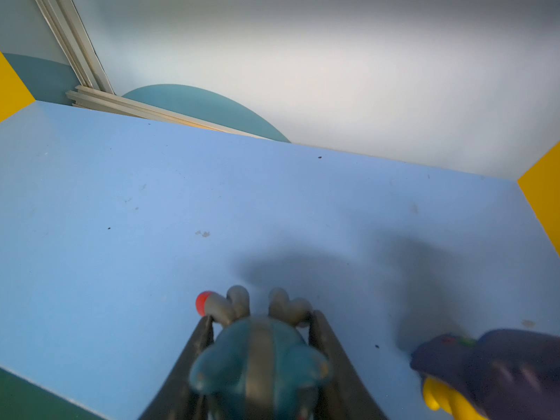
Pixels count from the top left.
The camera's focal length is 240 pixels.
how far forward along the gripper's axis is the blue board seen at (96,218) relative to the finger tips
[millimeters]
88
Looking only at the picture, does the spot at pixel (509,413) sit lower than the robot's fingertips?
yes
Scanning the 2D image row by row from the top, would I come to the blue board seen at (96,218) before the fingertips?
yes
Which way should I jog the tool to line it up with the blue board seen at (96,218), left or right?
left
